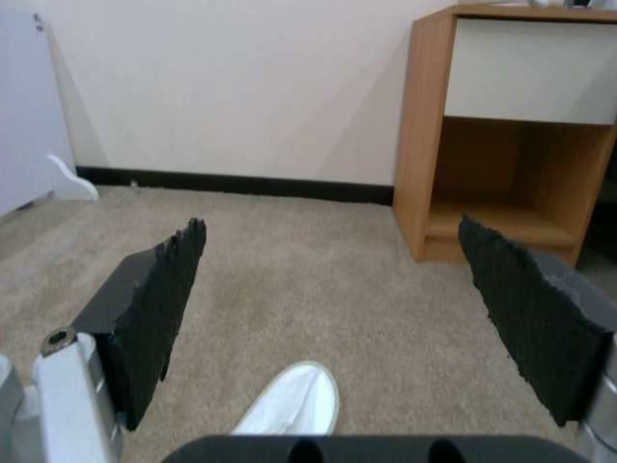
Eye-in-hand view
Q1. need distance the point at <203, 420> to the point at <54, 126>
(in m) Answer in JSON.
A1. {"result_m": 0.981}

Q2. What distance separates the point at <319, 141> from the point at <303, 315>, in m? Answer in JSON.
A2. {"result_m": 0.534}

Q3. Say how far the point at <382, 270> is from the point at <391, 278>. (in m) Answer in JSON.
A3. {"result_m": 0.031}

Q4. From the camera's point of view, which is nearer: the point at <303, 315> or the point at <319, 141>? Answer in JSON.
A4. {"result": "point at <303, 315>"}

